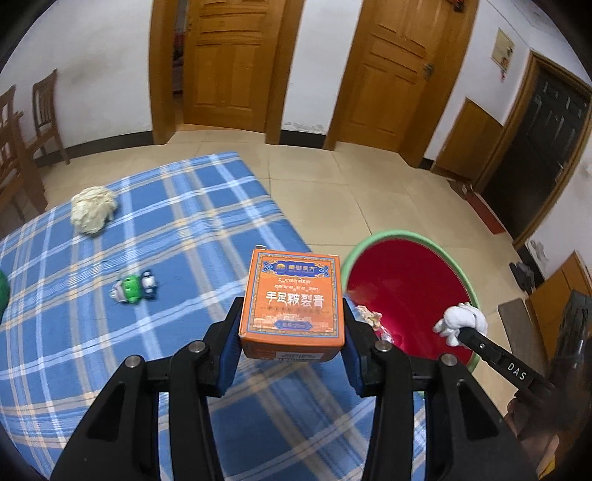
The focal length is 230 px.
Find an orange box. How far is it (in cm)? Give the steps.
Position in the image: (292, 308)
Edge pixels: (244, 302), (342, 311)
Span in pixels = sqrt((342 - 244)^2 + (311 - 302)^2) = 98 px
Physical span ≈ 4.4 cm
Distance from the camera = focal length * physical span / span in pixels = 230 * 4.4 / 98 = 10.3 cm
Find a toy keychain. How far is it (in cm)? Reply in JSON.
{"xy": [130, 289], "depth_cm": 16.2}
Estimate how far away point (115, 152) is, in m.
1.30
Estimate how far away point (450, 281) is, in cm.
31.6
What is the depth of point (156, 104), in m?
1.17
